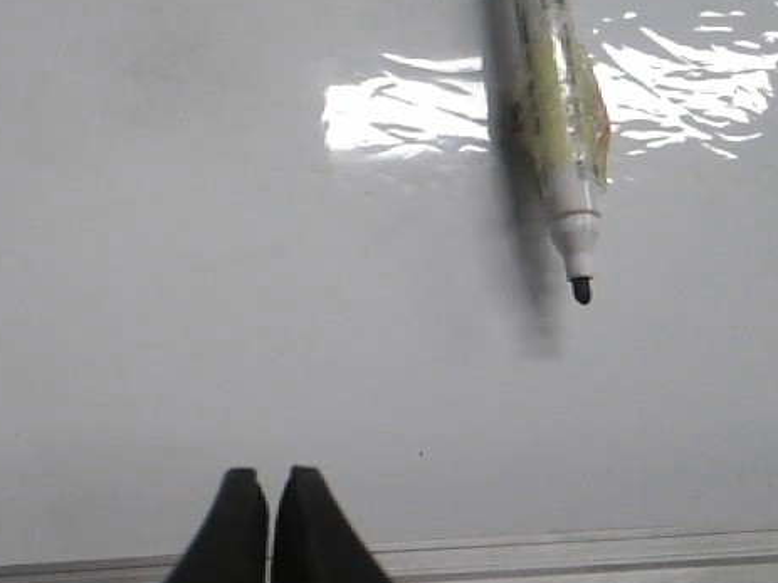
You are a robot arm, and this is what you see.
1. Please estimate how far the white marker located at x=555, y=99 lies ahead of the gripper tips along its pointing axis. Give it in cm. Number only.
14.9
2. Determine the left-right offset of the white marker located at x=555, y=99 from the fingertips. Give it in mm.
85 to the right
